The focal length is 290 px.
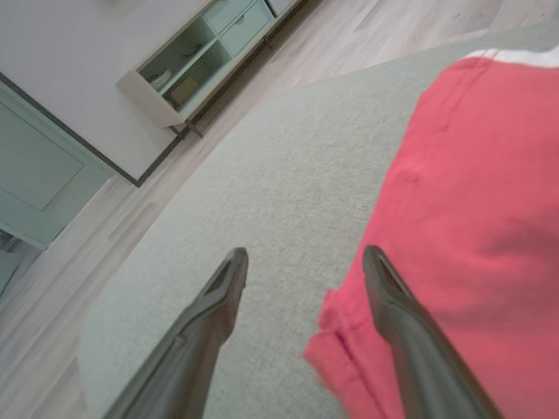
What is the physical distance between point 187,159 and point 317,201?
1.731 meters

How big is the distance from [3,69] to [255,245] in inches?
82.62

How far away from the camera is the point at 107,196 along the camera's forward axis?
2466 mm

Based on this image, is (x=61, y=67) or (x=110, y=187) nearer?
(x=61, y=67)

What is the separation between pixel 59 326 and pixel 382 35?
6.812ft

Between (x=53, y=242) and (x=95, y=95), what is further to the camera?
(x=53, y=242)

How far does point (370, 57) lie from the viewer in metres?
1.223

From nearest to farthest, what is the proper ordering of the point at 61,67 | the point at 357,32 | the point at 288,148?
1. the point at 288,148
2. the point at 357,32
3. the point at 61,67

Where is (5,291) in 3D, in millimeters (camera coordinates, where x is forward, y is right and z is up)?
(2523, -2380, -710)

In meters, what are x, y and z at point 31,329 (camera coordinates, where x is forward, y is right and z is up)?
(1.658, -1.435, -0.694)

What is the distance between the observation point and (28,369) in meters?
1.365

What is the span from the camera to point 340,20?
1.755 metres

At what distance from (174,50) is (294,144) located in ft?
6.335

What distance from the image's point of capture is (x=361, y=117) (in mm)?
254

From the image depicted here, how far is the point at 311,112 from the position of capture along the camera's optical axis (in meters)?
0.334

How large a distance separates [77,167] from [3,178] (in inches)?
18.08

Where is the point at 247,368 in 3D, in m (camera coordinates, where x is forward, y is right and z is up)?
(0.163, -0.019, -0.093)

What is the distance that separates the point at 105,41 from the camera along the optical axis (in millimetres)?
1797

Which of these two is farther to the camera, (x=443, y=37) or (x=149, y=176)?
(x=149, y=176)

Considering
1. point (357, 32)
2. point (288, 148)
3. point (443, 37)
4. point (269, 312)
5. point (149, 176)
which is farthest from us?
point (149, 176)

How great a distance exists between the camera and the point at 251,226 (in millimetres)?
248

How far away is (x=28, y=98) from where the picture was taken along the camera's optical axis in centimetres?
164.9

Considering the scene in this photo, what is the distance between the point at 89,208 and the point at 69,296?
115.1 cm
